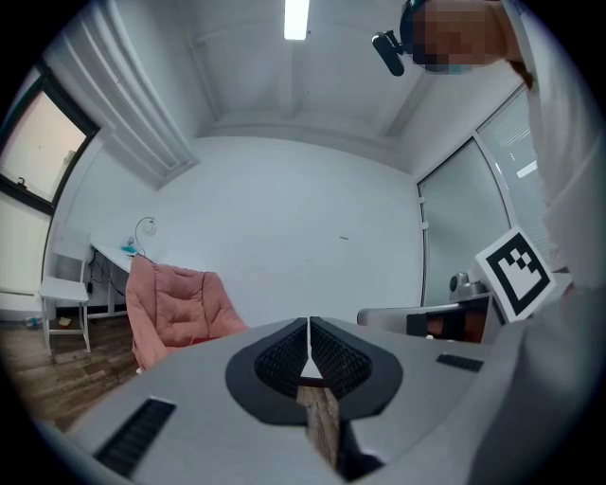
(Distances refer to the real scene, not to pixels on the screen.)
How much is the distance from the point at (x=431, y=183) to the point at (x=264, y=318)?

approx. 223.0 centimeters

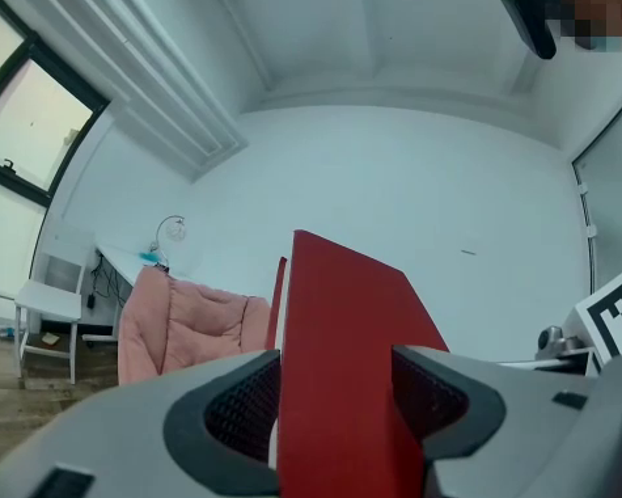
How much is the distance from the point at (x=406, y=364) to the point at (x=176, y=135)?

approx. 217.4 centimeters

